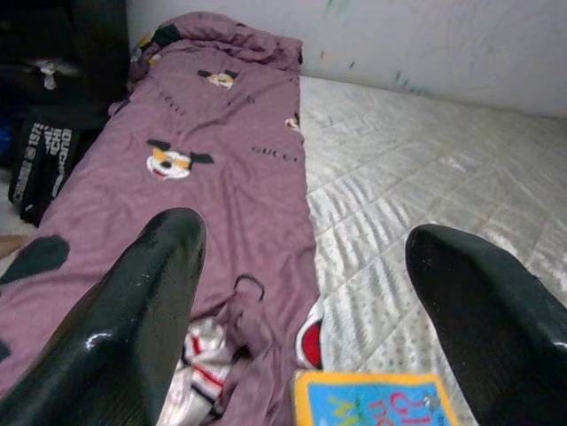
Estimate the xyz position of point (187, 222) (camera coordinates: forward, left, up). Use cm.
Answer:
(9.2, 2.5, -0.3)

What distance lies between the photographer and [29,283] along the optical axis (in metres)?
0.41

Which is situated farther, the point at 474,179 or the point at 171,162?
the point at 474,179

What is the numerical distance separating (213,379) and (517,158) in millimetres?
1089

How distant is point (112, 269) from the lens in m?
0.07

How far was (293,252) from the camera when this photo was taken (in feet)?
1.73

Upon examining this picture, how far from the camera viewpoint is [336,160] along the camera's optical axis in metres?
0.83

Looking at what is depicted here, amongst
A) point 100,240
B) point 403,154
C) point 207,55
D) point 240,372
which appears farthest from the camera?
point 207,55

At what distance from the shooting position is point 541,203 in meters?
0.85

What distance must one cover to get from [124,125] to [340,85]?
0.81m

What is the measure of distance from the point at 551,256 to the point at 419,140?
0.46 metres

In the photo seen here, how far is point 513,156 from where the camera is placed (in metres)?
1.06

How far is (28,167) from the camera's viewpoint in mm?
921

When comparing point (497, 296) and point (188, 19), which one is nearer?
point (497, 296)

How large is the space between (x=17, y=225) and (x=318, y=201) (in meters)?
0.88

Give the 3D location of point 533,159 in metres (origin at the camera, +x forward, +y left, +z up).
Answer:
(1.078, -0.751, 0.157)

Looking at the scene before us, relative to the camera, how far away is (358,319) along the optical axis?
48.4 cm

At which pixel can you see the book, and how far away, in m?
(377,399), 0.390 m
